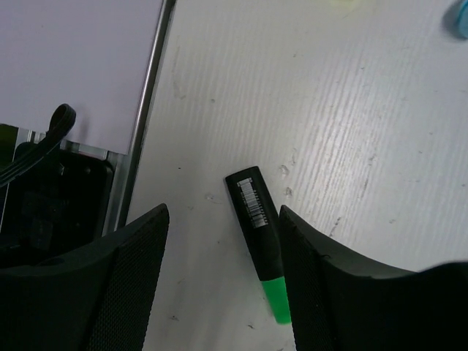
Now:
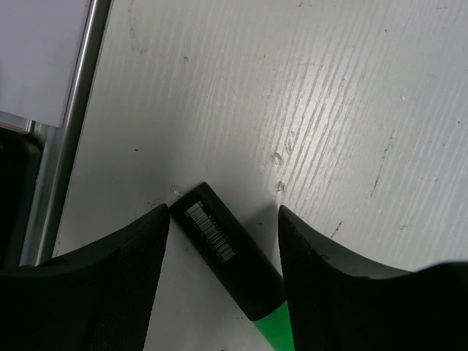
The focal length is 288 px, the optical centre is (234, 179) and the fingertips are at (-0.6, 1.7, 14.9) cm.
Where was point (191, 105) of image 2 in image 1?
[218, 134]
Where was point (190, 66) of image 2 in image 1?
[216, 105]
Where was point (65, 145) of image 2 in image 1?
[130, 168]
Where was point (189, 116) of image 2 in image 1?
[216, 142]
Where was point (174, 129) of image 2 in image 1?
[206, 151]
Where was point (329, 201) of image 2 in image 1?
[328, 201]
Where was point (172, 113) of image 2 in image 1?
[204, 140]
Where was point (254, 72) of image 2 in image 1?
[263, 106]
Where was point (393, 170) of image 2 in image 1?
[379, 175]
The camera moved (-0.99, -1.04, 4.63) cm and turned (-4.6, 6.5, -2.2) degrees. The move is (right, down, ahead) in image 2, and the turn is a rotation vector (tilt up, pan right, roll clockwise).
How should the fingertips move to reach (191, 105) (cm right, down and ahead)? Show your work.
In image 1: (218, 134)
Lens distortion: small
With the camera's turn undone = (218, 134) rotated by (4.6, -6.5, 2.2) degrees = (187, 108)
Disparity in x = 187 − 191 = -4 px, too small to triangulate
Depth by eye ≈ 14.2 cm
Right of the camera = (x − centre x) × depth / focal length = (191 − 234) × 14.2 / 288 = -2.1 cm
Down from the camera = (y − centre y) × depth / focal length = (105 − 179) × 14.2 / 288 = -3.6 cm
Offset = (right, down, depth) − fingertips = (-2.1, -3.6, 14.2) − (-0.6, 1.7, 14.9) = (-1.5, -5.3, -0.7) cm
Is that point where the fingertips would close? no
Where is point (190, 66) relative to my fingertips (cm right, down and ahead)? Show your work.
In image 1: (216, 105)
Lens distortion: small, but the shift is too small to rely on once the turn is undone
Depth by eye ≈ 13.9 cm
Right of the camera = (x − centre x) × depth / focal length = (190 − 234) × 13.9 / 288 = -2.1 cm
Down from the camera = (y − centre y) × depth / focal length = (66 − 179) × 13.9 / 288 = -5.5 cm
Offset = (right, down, depth) − fingertips = (-2.1, -5.5, 13.9) − (-0.6, 1.7, 14.9) = (-1.5, -7.2, -1.0) cm
Is that point where the fingertips would close? no
